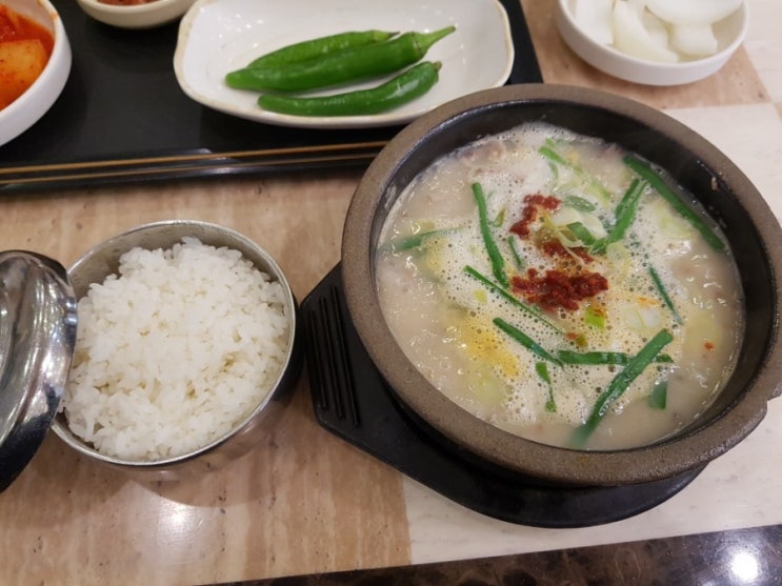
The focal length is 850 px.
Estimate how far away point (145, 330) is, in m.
0.360
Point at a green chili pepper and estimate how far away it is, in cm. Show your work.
Pixel: (339, 65)
Endpoints: (232, 86), (455, 29)
Size in pixels = √((455 - 232)² + (86 - 29)²) = 230 px
Real size ≈ 12.5 cm
Distance = focal length · real size / size in pixels = 850 · 12.5 / 230 = 46.2 cm
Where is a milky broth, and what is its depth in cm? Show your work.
Pixel: (559, 290)
Endpoints: (392, 211), (729, 372)
Size in pixels = √((729 - 392)² + (372 - 211)²) = 373 px
Real size ≈ 15.5 cm
Distance = focal length · real size / size in pixels = 850 · 15.5 / 373 = 35.3 cm
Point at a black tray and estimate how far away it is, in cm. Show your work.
Pixel: (427, 451)
Endpoints: (307, 360), (623, 518)
Size in pixels = √((623 - 307)² + (518 - 360)²) = 353 px
Real size ≈ 14.3 cm
Distance = focal length · real size / size in pixels = 850 · 14.3 / 353 = 34.4 cm
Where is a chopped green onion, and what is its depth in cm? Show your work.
Pixel: (620, 386)
Endpoints: (572, 445), (666, 330)
Size in pixels = √((666 - 572)² + (445 - 330)²) = 149 px
Real size ≈ 5.8 cm
Distance = focal length · real size / size in pixels = 850 · 5.8 / 149 = 33.1 cm
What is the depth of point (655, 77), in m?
0.465
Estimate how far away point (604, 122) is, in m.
0.370
